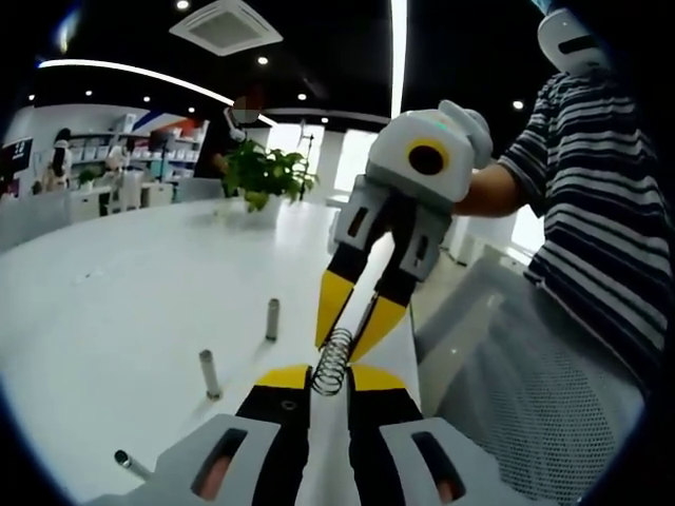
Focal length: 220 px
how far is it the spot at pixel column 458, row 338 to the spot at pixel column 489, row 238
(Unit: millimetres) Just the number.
4249
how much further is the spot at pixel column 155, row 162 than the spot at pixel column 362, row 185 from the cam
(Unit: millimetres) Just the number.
2452
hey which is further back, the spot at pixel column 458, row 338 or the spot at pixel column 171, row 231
spot at pixel column 171, row 231
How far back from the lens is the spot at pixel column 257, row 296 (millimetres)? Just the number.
351
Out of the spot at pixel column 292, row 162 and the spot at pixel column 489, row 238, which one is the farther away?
spot at pixel column 489, row 238
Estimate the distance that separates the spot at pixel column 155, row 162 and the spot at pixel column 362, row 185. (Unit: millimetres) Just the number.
4252
